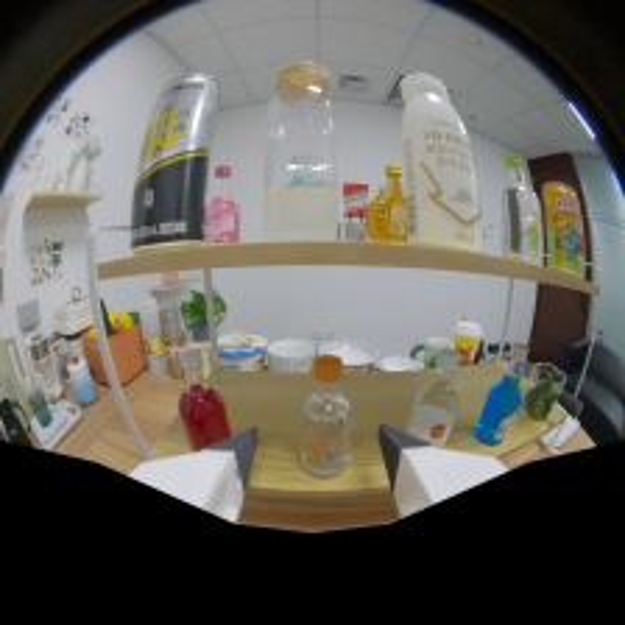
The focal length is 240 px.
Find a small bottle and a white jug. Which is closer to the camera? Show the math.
Small bottle: at (325, 436), depth ≈ 14.8 cm
White jug: at (439, 166), depth ≈ 10.9 cm
Depths: 10.9 < 14.8
Closer: white jug
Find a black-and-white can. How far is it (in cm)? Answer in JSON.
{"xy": [174, 163], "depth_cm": 10.8}
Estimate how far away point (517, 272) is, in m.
0.106
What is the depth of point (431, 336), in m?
2.074
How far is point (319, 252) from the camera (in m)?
0.107
